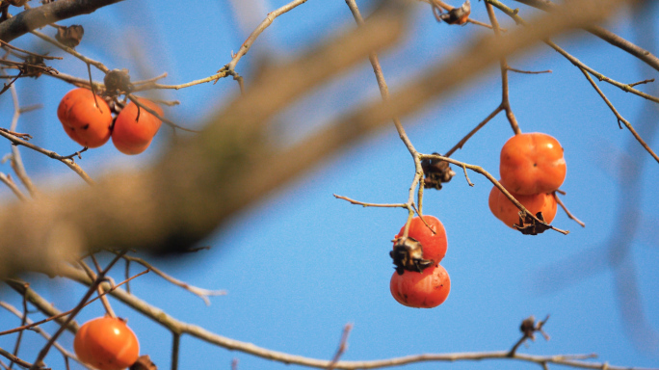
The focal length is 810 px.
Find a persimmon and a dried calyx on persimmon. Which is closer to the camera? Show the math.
Persimmon: at (532, 164), depth ≈ 78.9 cm
Dried calyx on persimmon: at (408, 255), depth ≈ 67.5 cm
Comparison: 67.5 < 78.9
Answer: dried calyx on persimmon
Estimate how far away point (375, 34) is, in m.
0.427
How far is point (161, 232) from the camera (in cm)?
44.3
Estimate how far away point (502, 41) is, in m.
0.426
